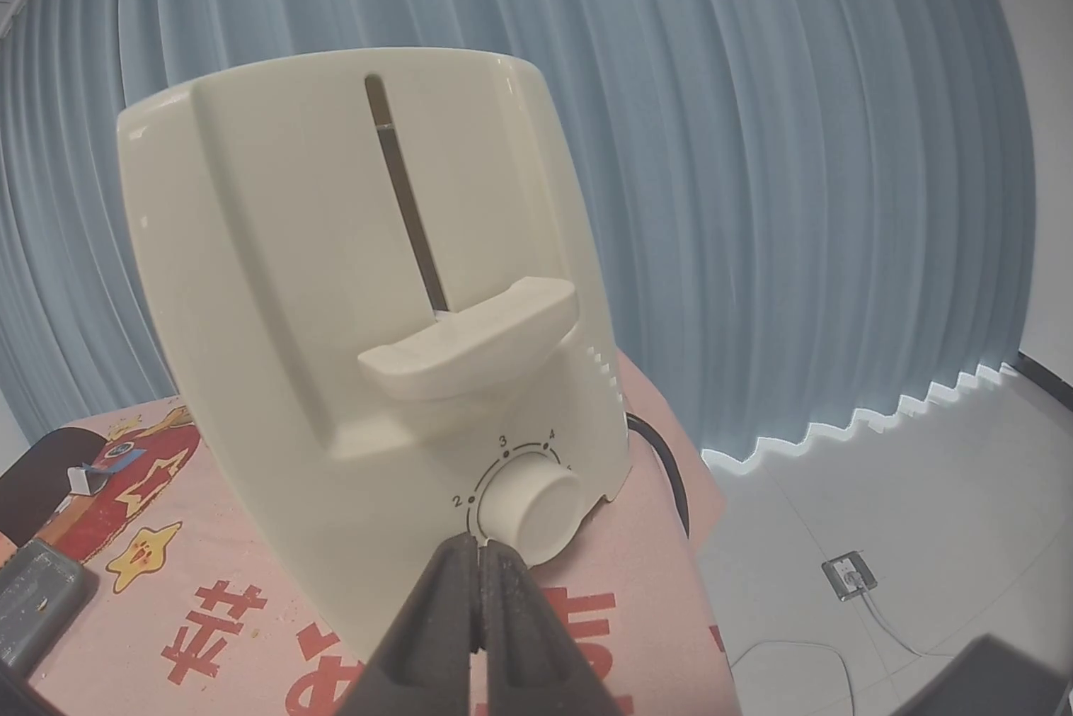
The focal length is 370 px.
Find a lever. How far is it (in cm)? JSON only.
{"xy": [466, 340], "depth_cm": 6.7}
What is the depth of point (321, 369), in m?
0.064
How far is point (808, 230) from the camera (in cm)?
69.8
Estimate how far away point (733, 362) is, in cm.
89.7
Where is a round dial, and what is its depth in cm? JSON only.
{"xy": [526, 514], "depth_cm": 8.5}
